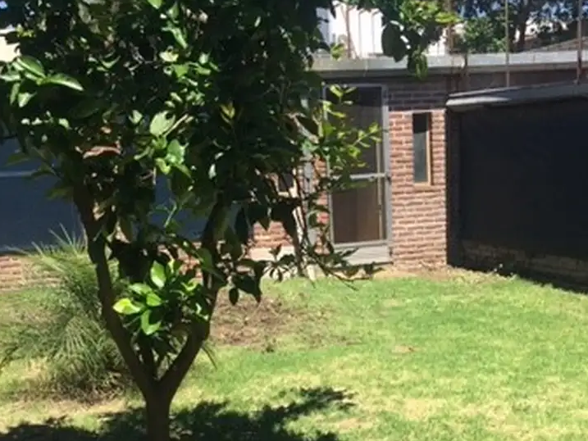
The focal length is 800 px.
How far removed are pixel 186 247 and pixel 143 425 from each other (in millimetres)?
2565

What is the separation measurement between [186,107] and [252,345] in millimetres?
4493

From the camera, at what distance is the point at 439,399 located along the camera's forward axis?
509 centimetres

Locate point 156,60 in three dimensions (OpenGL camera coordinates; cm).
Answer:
(-50, 58, -292)

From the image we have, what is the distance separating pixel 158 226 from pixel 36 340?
3283mm

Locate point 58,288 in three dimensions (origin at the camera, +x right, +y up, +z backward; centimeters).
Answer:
(-175, -50, -599)

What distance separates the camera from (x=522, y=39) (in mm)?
14213

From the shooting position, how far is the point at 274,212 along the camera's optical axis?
9.81 ft

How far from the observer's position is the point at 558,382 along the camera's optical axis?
537cm

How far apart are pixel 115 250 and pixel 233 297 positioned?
1.57 feet

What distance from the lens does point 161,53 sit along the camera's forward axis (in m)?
2.87

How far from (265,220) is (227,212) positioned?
0.45 ft

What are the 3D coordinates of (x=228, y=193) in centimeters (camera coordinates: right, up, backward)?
(-23, 10, -277)

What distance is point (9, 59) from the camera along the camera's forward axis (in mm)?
3031

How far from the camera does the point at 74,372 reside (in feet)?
18.3

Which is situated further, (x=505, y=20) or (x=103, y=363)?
(x=505, y=20)

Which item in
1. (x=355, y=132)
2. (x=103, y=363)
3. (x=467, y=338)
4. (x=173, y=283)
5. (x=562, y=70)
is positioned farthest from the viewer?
(x=562, y=70)

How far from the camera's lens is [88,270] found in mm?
6047

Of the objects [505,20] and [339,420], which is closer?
[339,420]

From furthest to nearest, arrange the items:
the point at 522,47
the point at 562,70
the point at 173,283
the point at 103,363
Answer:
1. the point at 522,47
2. the point at 562,70
3. the point at 103,363
4. the point at 173,283

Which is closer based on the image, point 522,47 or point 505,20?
point 505,20

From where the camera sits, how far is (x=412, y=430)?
454 cm

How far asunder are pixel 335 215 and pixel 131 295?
8148 millimetres
